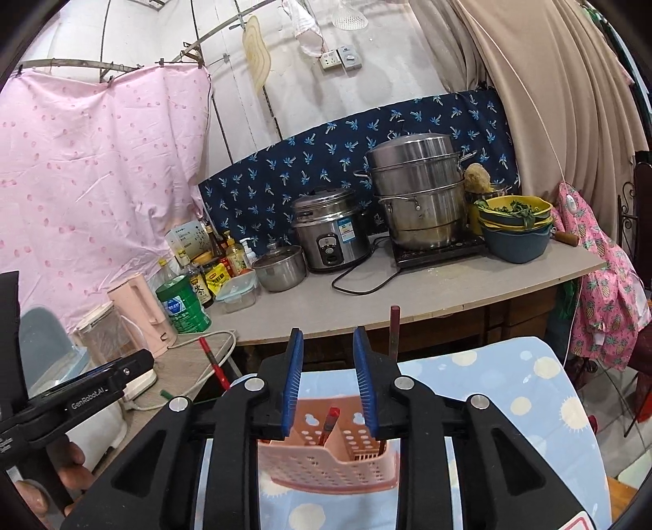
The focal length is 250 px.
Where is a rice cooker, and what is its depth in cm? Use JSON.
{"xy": [329, 221], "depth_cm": 78.3}
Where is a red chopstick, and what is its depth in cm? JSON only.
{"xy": [220, 376], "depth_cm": 27.4}
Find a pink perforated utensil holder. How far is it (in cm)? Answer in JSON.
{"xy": [347, 466], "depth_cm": 20.1}
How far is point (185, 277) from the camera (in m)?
0.70
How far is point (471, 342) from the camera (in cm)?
66.7
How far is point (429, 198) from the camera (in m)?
0.60
